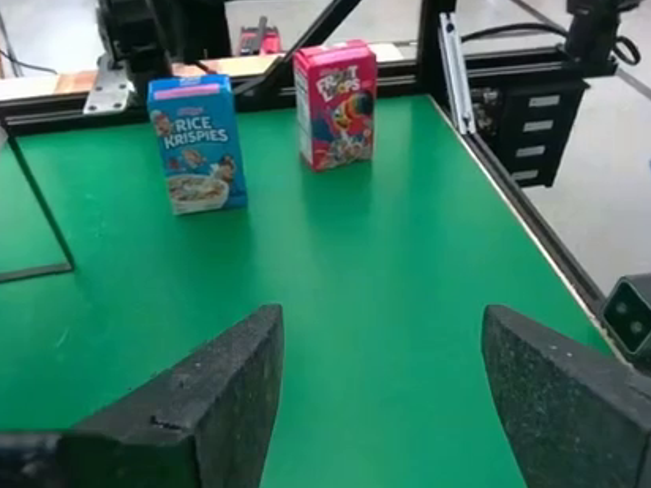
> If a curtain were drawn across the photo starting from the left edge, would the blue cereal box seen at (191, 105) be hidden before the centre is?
yes
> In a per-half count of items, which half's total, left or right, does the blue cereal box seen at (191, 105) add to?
left
